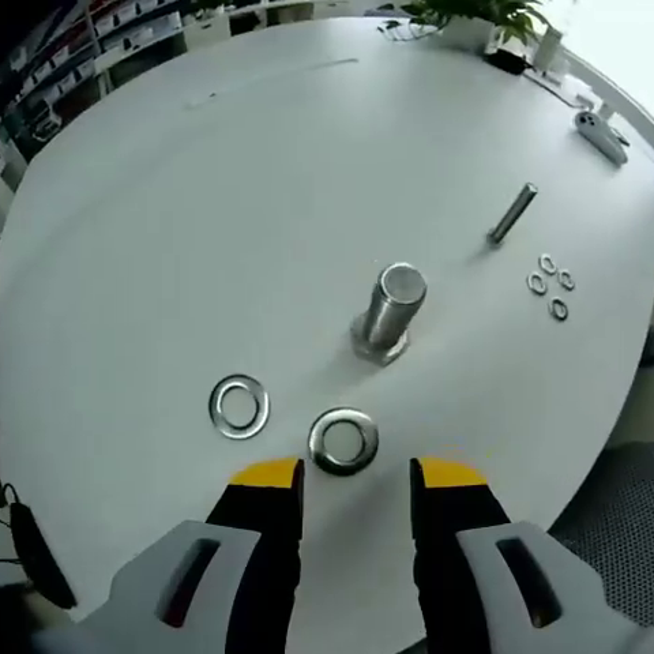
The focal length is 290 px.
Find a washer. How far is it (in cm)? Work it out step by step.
Pixel: (335, 466)
Edge pixels: (308, 441), (378, 441)
Size in pixels = 378 - 308 = 70 px
True size: about 3.8 cm
Distance from the camera = focal length * true size / size in pixels = 290 * 3.8 / 70 = 15.7 cm
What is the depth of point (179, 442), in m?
0.142
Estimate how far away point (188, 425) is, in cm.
14.6
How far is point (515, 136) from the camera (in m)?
0.274
